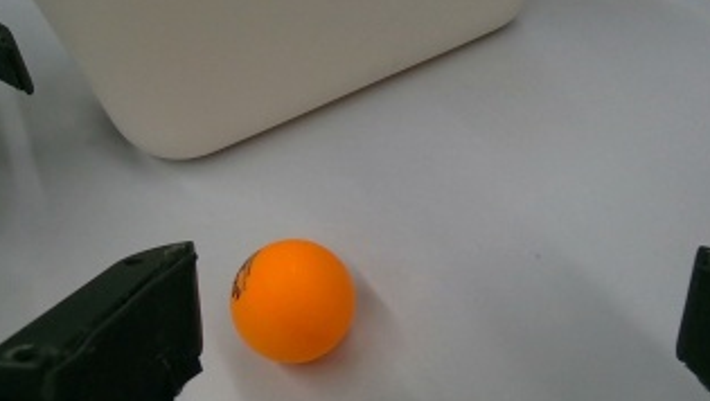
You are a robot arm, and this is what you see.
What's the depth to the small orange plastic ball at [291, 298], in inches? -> ~5.8 inches
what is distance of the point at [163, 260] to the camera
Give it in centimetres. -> ~7.2 centimetres
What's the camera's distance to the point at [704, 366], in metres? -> ~0.079 metres
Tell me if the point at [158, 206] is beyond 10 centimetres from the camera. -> yep
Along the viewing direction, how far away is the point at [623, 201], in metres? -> ~0.202 metres
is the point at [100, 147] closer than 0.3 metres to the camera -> yep
